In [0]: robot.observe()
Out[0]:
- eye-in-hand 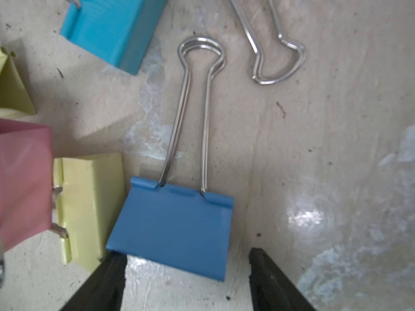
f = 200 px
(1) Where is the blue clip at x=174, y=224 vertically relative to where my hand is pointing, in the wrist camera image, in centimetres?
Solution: up: 1.8 cm
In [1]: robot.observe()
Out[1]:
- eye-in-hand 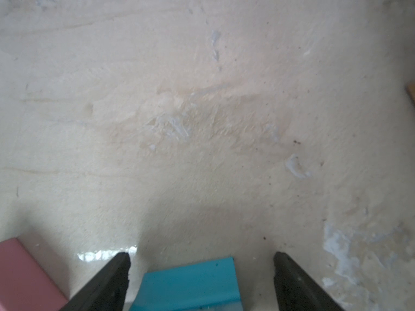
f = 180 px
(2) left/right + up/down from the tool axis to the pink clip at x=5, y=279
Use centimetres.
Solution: left: 10.2 cm, down: 0.5 cm
